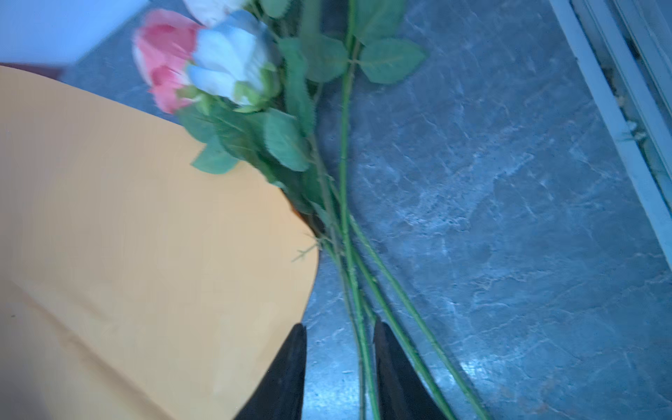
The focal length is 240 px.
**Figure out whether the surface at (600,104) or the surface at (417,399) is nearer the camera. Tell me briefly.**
the surface at (417,399)

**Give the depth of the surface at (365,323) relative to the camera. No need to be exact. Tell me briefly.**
The depth is 8 inches.

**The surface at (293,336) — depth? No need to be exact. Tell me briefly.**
Its depth is about 3 inches.

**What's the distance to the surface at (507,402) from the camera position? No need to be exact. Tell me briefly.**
7 inches.

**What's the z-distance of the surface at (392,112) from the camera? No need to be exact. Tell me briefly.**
Roughly 8 inches from the viewpoint.

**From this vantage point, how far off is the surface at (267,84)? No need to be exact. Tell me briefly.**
The depth is 7 inches.

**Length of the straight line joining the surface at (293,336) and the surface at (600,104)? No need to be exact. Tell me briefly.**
Close to 9 inches.

